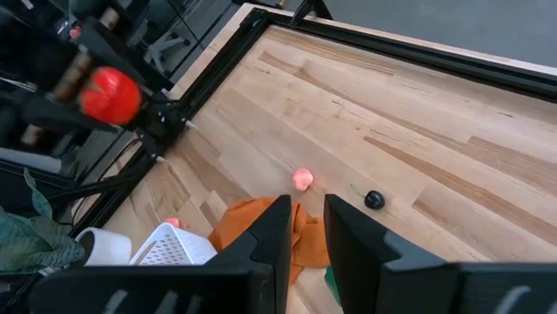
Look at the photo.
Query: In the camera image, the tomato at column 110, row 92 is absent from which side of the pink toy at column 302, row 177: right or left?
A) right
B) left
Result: A
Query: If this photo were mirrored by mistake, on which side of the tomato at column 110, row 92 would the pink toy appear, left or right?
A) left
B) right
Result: A
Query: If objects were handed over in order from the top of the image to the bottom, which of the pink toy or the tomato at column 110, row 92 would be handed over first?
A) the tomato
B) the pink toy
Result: A
